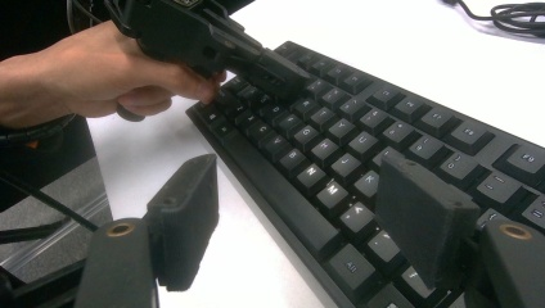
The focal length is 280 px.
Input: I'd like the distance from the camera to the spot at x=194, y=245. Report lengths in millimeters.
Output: 76 mm
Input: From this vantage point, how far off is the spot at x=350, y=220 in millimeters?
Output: 142 mm
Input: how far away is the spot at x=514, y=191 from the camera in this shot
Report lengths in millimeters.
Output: 125 mm
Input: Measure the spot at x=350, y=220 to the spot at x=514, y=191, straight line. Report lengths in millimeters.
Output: 74 mm
